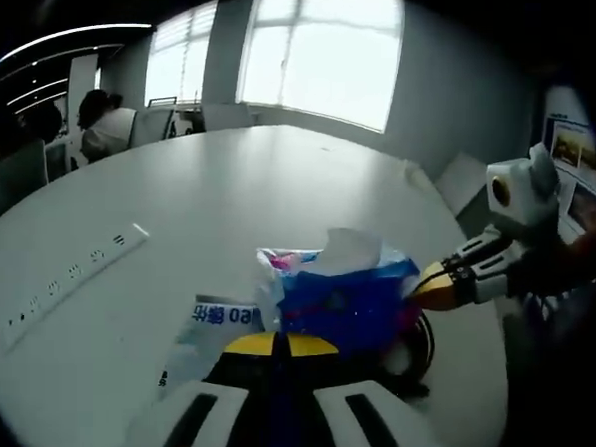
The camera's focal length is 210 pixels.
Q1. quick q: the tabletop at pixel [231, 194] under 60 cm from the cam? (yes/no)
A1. yes

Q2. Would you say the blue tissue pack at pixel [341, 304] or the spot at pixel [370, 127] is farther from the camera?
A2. the spot at pixel [370, 127]

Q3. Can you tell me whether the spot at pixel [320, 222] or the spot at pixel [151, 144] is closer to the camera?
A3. the spot at pixel [320, 222]

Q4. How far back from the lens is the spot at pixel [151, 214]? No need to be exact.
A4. 30 cm

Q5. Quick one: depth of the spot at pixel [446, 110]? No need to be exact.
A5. 128 cm

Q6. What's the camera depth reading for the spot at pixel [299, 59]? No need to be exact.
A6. 163 cm

